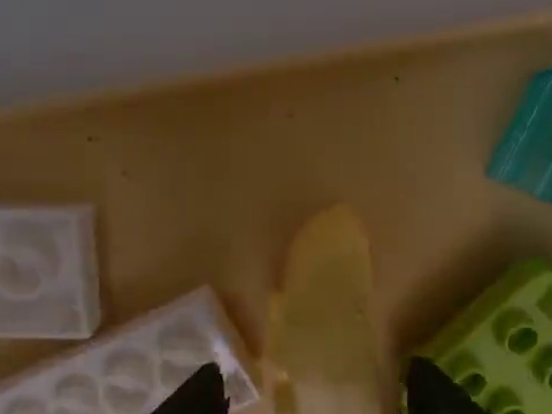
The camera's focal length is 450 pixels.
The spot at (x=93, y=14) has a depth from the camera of 10.9 cm.
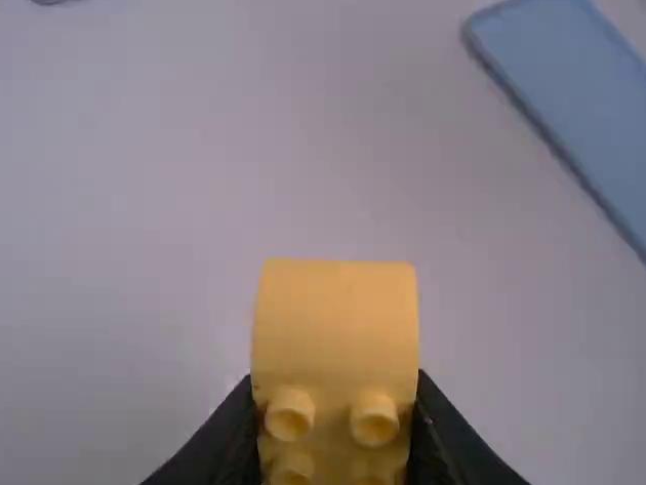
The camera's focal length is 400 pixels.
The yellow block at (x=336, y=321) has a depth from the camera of 8.3 cm.
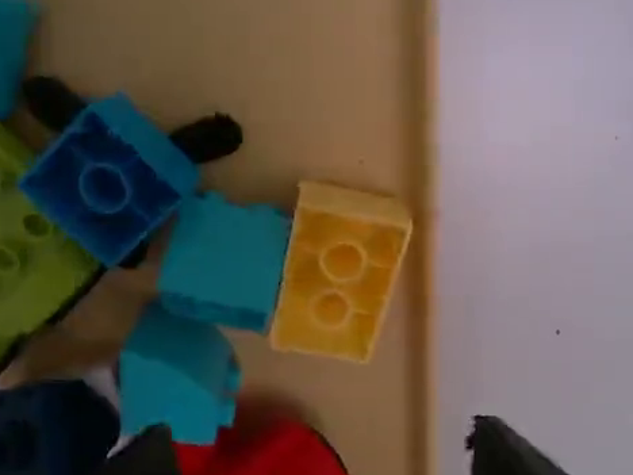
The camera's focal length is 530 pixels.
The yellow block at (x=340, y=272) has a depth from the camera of 15.0 cm.
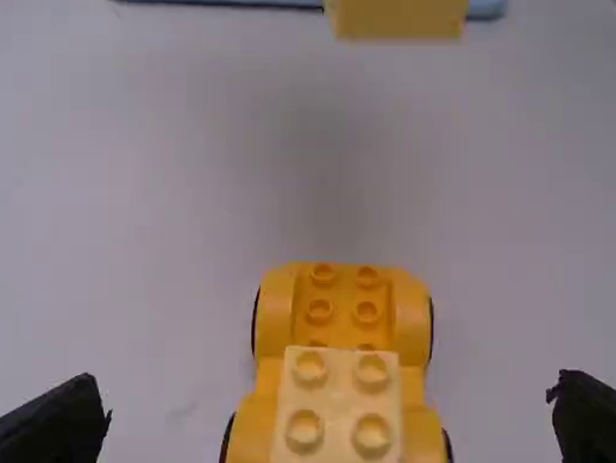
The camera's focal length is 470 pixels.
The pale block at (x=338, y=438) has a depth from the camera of 11.1 cm.
